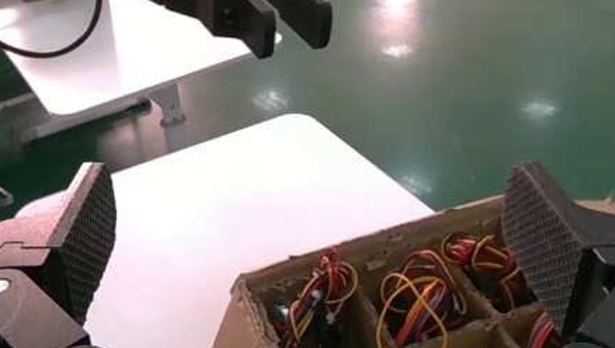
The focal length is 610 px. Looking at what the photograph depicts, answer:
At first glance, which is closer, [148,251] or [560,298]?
[560,298]

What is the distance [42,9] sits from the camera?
2066 mm

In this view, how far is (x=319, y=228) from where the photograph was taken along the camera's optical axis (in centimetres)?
97.6

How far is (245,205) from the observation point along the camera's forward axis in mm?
1027

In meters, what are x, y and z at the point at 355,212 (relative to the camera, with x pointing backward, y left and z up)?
(-1.006, -0.077, -0.062)

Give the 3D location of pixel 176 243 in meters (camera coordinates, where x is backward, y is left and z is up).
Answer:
(-0.949, 0.206, -0.108)

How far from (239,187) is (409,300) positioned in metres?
0.61

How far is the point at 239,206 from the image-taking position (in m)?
1.02

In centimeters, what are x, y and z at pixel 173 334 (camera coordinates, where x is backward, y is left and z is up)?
(-80.1, 17.7, -21.0)

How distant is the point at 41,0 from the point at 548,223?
2.35 m

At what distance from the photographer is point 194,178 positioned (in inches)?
43.01

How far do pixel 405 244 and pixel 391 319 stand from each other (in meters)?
0.08

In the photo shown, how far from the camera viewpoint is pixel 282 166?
3.675 ft

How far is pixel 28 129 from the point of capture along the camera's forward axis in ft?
8.67

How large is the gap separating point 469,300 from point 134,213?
2.182 ft

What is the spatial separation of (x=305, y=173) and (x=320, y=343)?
61.6 centimetres

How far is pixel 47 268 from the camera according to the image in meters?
0.11

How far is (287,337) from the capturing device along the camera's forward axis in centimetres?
49.3
